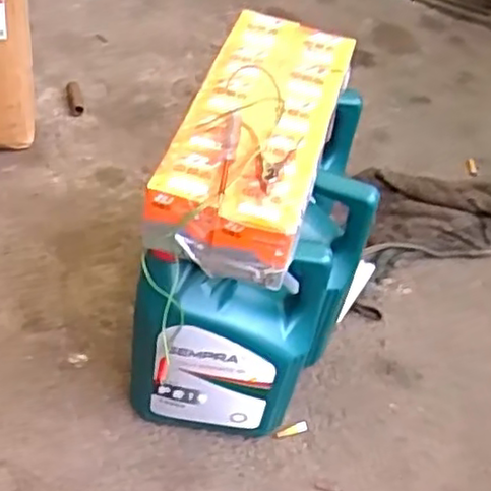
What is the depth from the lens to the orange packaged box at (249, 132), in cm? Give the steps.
Edge pixels: (281, 18), (204, 271)
Actual span across the view ~ 27.1 cm
Span in the image = sqrt((281 - 204)**2 + (271 - 18)**2) = 264 px
Focal length ~ 720 px
Distance = focal length * actual span / span in the image = 720 * 27.1 / 264 = 73.9 cm
